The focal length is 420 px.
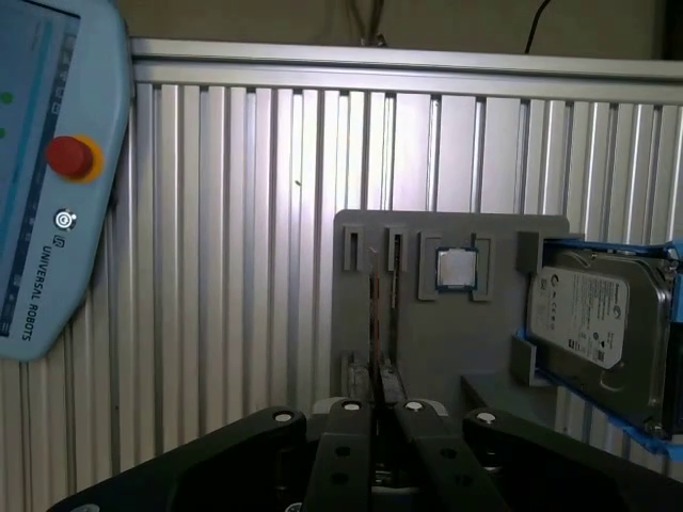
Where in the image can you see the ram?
(374, 309)

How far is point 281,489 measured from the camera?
10.5 cm

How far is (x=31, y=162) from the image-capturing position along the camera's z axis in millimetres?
326

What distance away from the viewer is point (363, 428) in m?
0.103

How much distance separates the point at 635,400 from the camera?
243mm

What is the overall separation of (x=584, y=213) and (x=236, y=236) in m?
0.309

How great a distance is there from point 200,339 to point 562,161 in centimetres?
35.9

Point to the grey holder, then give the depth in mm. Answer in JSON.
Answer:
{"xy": [427, 346], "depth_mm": 372}

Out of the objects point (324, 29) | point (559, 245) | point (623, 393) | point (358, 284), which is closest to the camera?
point (623, 393)

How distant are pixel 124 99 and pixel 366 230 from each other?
218mm

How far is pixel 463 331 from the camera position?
1.219 feet

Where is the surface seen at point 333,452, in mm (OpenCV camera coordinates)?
(-2, 41, 90)

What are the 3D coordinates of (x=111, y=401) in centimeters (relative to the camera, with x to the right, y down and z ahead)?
(-20.9, 12.7, 37.8)

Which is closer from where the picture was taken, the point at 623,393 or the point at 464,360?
the point at 623,393

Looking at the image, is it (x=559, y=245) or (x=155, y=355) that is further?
(x=155, y=355)

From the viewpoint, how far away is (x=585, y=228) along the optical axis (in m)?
0.375

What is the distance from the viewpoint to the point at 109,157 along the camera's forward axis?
327 millimetres

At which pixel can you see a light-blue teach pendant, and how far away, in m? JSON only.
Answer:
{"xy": [43, 181], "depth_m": 0.327}

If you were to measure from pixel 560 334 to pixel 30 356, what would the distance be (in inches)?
16.54

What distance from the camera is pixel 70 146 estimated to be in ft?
1.004
